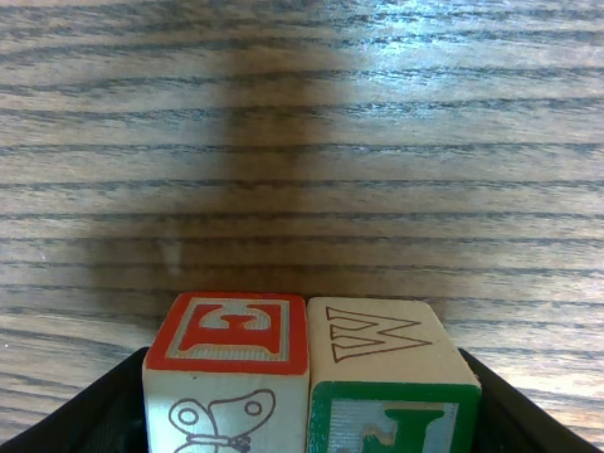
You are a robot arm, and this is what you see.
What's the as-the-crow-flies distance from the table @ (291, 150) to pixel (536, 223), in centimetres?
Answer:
about 5.9 cm
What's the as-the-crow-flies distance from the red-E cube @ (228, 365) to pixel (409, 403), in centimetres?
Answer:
about 3.3 cm
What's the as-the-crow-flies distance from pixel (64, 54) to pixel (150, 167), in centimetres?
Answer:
about 2.7 cm
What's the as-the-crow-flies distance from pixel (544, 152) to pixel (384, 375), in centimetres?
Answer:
about 5.9 cm
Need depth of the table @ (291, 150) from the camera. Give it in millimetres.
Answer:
about 88 mm
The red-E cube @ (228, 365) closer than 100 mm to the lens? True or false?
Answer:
true
